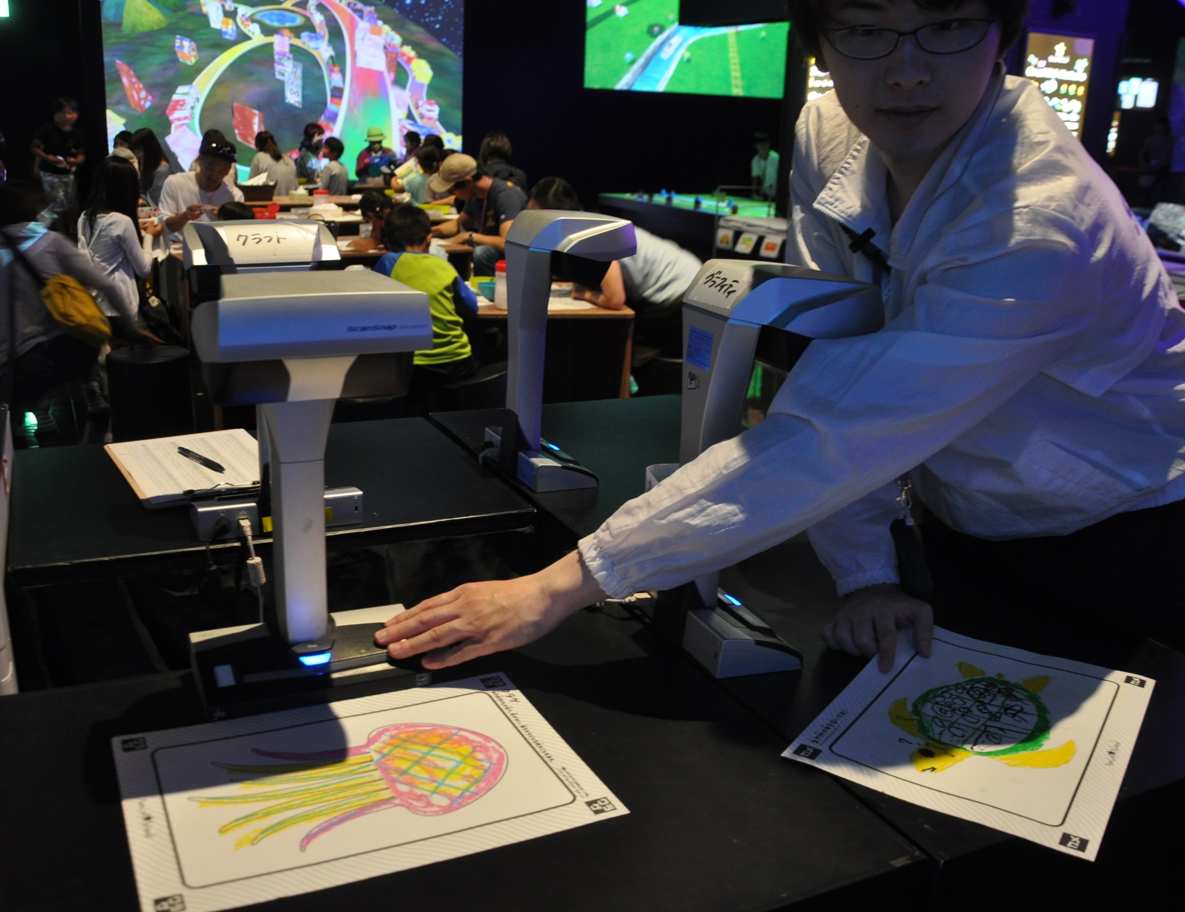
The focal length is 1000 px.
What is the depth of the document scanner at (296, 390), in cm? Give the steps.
Edge pixels: (308, 270), (305, 704)
Physical span parallel to the image plane ≈ 34.9 cm
Apparent span = √((308 − 305)² + (704 − 270)²) = 434 px
Distance from the camera = focal length × physical span ÷ apparent span = 1000 × 34.9 ÷ 434 = 80.4 cm
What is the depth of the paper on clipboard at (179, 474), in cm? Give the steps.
Edge pixels: (112, 460), (257, 442)
Physical span parallel to the image plane ≈ 21.5 cm
Apparent span = √((257 − 112)² + (460 − 442)²) = 146 px
Distance from the camera = focal length × physical span ÷ apparent span = 1000 × 21.5 ÷ 146 = 147.3 cm
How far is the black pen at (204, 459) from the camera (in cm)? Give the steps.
Edge pixels: (177, 447), (225, 471)
Physical span parallel to the image plane ≈ 7.8 cm
Apparent span = √((225 − 177)² + (471 − 447)²) = 54 px
Distance from the camera = focal length × physical span ÷ apparent span = 1000 × 7.8 ÷ 54 = 144.4 cm
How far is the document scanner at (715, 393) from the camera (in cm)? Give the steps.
Edge pixels: (801, 267), (704, 668)
Physical span parallel to the image plane ≈ 39.3 cm
Apparent span = √((801 − 704)² + (668 − 267)²) = 413 px
Distance from the camera = focal length × physical span ÷ apparent span = 1000 × 39.3 ÷ 413 = 95.2 cm
